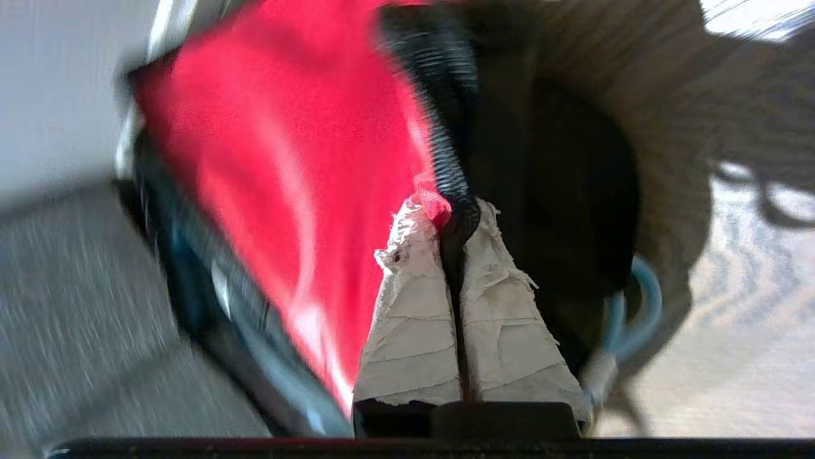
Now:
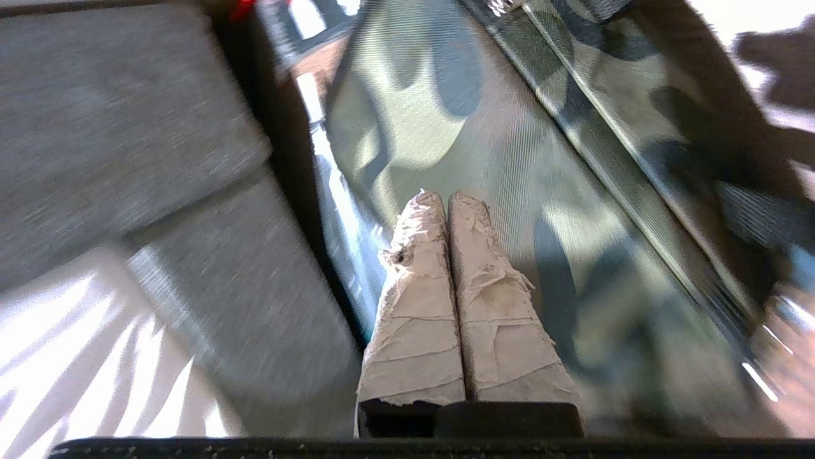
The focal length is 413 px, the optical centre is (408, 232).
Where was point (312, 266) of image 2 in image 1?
[258, 419]
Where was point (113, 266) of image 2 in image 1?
out of view
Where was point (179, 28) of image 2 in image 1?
[93, 222]
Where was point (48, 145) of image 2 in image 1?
out of view
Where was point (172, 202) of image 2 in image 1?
[92, 399]
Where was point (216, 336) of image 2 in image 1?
out of view
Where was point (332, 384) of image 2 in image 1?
out of view
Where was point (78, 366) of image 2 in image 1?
out of view
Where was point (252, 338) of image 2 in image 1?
out of view
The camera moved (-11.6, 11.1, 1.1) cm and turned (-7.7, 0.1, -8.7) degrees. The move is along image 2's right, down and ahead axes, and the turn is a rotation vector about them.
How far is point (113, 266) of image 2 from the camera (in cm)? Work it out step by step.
In image 1: out of view, so can't triangulate
Estimated depth ≈ 48.9 cm
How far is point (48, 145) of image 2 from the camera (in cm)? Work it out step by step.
In image 1: out of view, so can't triangulate
Estimated depth ≈ 42.8 cm
